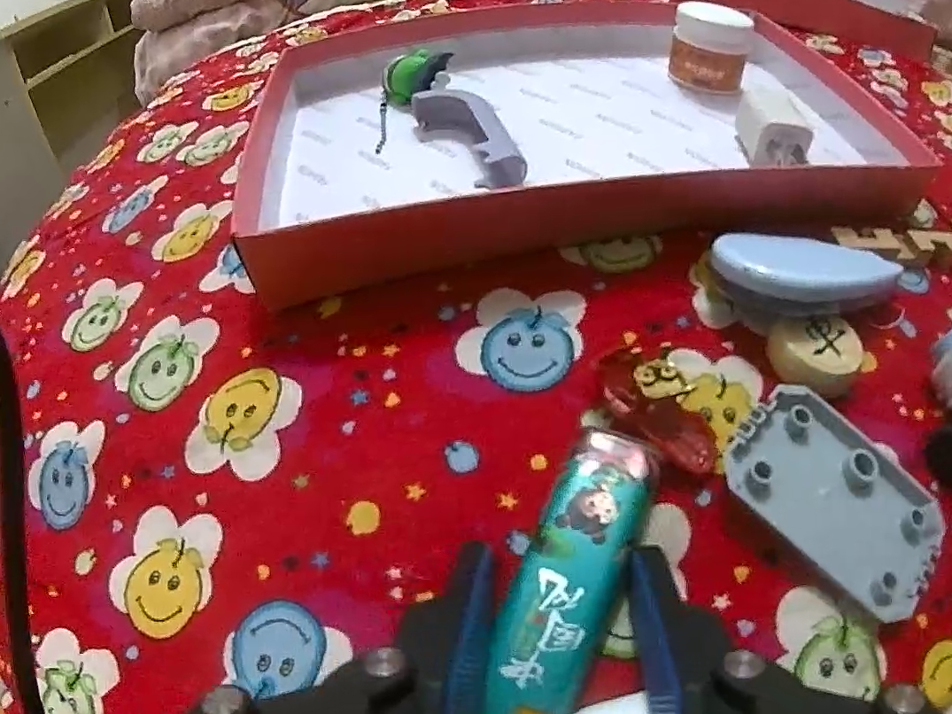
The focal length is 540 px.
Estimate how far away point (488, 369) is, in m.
0.151
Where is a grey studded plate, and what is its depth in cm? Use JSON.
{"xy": [837, 508], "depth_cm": 12.9}
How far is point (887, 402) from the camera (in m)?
0.152
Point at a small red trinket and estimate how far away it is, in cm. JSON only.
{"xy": [660, 406], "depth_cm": 13.5}
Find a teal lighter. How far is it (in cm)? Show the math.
Position in the image: (571, 578)
Opposite edges: (514, 576), (610, 616)
Span in pixels = sqrt((610 - 514)^2 + (616 - 576)^2) = 104 px
True span: about 2.3 cm
Distance from the camera = focal length * true span / span in pixels = 540 * 2.3 / 104 = 11.9 cm
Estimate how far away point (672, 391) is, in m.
0.134
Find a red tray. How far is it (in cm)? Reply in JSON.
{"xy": [579, 207], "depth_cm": 15.7}
